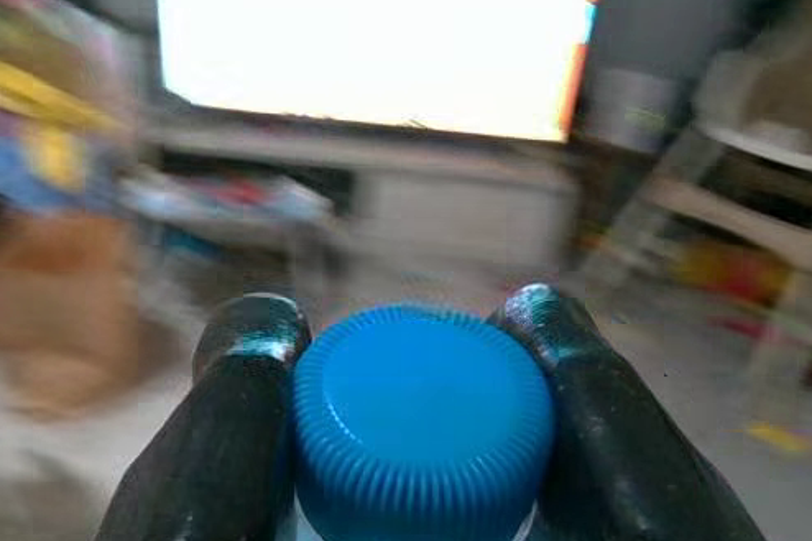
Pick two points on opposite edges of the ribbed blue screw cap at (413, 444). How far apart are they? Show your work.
Physical size ≈ 2.7 cm
Edge pixels: (296, 444), (551, 444)
Size in the image = 551 - 296 = 255 px
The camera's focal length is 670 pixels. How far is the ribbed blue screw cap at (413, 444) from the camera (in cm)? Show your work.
Distance from the camera = focal length · physical size / size in the image = 670 · 2.7 / 255 = 7.1 cm
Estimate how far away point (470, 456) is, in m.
0.067
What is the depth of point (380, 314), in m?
0.081
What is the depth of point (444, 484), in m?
0.065
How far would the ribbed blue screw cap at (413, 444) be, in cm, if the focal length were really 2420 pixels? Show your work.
Distance from the camera = focal length · physical size / size in the image = 2420 · 2.7 / 255 = 25.6 cm
